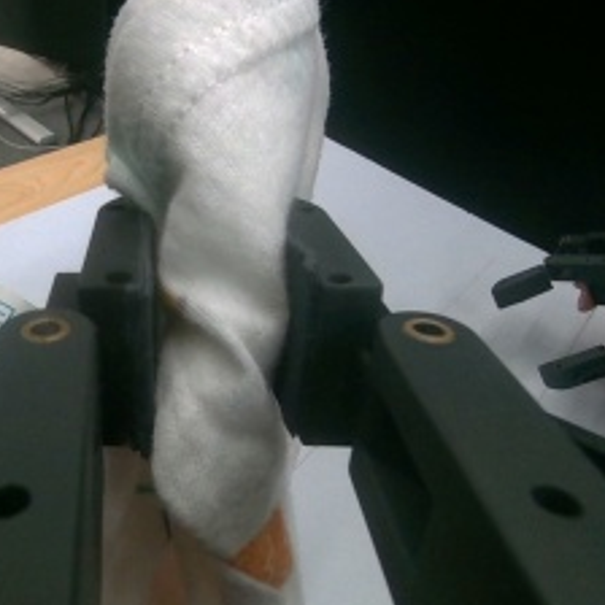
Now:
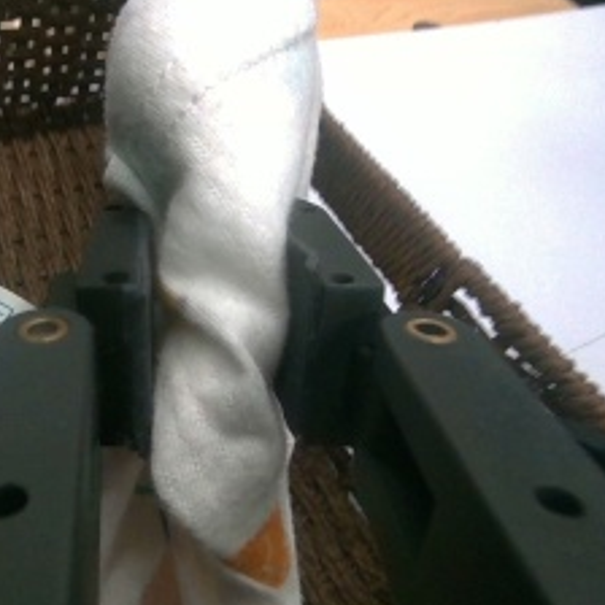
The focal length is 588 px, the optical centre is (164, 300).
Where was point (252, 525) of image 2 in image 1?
moved
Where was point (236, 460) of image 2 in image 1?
moved
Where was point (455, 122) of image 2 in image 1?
hidden
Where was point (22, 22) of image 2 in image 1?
out of view
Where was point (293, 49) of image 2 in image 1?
moved
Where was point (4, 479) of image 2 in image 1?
on the gripper
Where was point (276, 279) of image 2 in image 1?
moved
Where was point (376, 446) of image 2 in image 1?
on the gripper
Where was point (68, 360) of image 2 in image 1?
on the gripper
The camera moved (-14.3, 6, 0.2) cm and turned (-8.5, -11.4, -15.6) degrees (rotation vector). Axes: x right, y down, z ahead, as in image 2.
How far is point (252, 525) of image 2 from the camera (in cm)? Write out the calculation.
Match in image 1: it moved, so can't triangulate
Estimated depth ≈ 9.3 cm
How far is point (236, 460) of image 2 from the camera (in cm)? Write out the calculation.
Match in image 1: it moved, so can't triangulate
Estimated depth ≈ 8.9 cm
